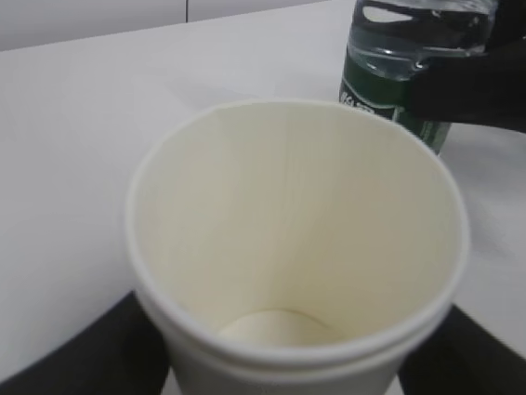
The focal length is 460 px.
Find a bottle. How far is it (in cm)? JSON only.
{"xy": [418, 12], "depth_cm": 19.9}
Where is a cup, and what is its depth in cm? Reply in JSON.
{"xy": [298, 240], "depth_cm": 14.1}
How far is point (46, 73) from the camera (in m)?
0.316
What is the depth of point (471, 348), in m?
0.084
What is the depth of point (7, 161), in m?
0.230
